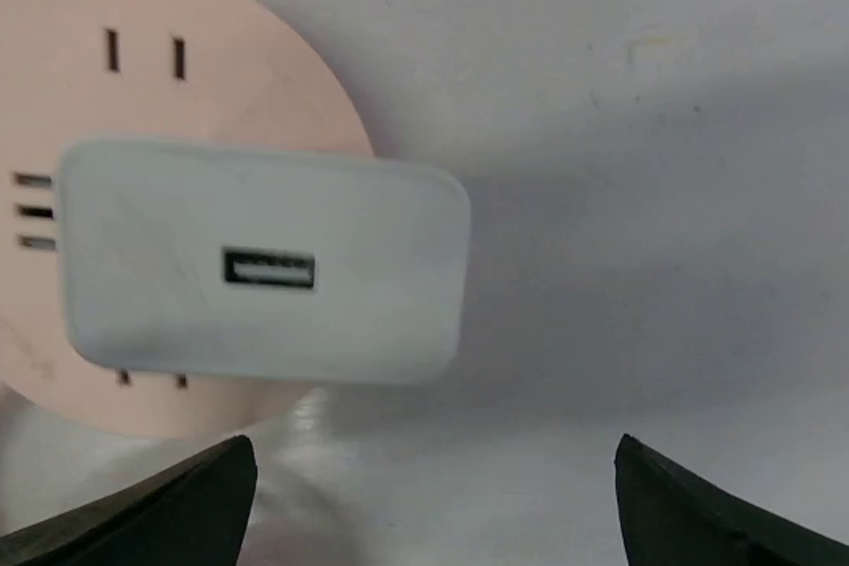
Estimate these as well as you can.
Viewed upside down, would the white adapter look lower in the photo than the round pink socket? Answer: No.
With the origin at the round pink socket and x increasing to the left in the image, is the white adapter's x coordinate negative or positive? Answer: Negative.
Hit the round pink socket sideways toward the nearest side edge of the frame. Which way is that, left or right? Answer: Left.
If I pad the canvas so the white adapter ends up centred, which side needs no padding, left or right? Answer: Right.
